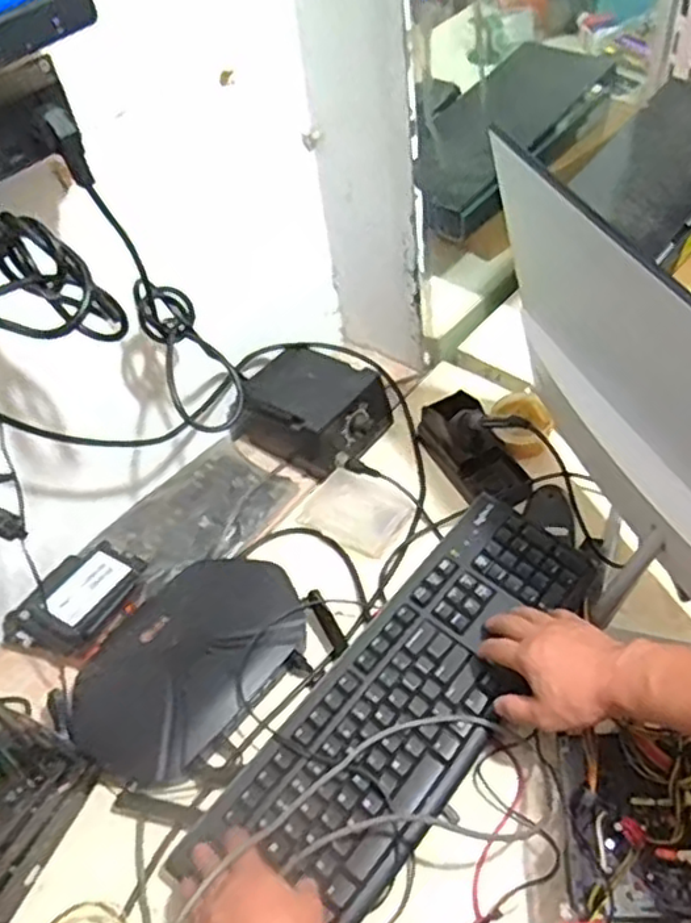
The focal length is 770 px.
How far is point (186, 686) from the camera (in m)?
0.72
